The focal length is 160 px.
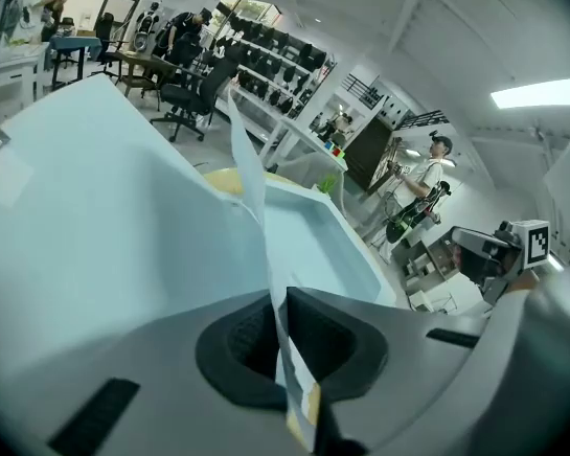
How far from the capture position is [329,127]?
4.279 meters

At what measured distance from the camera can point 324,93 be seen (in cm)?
206.1

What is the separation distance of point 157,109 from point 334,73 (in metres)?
2.754

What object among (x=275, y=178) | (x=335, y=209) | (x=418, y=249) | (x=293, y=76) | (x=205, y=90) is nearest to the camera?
(x=335, y=209)

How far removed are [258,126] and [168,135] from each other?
1.846m

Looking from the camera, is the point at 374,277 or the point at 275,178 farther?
the point at 275,178

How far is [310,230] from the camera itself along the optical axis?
1.175 feet

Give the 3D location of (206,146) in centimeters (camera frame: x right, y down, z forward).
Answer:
(-92.3, -94.0, 158.0)

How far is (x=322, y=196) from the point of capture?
417 mm

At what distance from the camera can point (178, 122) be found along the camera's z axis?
1.277m

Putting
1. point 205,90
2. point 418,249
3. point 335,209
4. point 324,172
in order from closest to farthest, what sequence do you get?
point 335,209
point 324,172
point 205,90
point 418,249

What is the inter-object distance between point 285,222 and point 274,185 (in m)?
0.080

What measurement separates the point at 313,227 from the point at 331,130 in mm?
5180

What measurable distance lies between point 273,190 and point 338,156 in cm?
139.9

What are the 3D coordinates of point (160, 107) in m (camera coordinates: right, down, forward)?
(-1.735, -1.640, 1.450)

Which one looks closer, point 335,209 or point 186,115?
point 335,209

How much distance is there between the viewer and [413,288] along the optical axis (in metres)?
2.275

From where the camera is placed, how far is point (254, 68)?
1.761 metres

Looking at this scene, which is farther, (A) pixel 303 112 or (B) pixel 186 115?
(A) pixel 303 112

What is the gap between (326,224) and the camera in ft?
1.259

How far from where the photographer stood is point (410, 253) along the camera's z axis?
9.186 feet

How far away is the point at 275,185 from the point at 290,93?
7.949 feet

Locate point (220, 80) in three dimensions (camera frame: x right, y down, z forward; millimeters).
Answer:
(-646, -1464, 1105)
